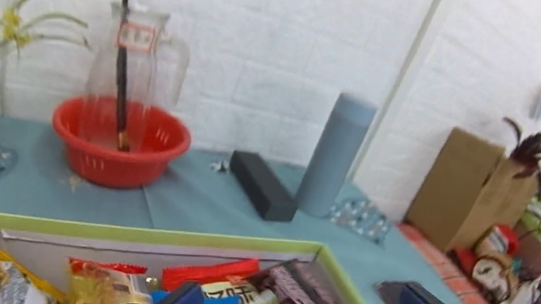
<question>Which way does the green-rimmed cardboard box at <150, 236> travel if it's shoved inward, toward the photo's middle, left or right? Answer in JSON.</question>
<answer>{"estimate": "right"}</answer>
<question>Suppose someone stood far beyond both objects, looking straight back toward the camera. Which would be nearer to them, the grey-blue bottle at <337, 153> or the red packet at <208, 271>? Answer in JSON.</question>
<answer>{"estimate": "the grey-blue bottle"}</answer>
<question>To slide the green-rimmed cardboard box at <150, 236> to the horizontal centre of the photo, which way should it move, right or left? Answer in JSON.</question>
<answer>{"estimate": "right"}</answer>
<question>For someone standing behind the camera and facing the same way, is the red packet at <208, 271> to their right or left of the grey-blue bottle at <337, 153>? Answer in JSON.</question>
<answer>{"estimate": "left"}</answer>
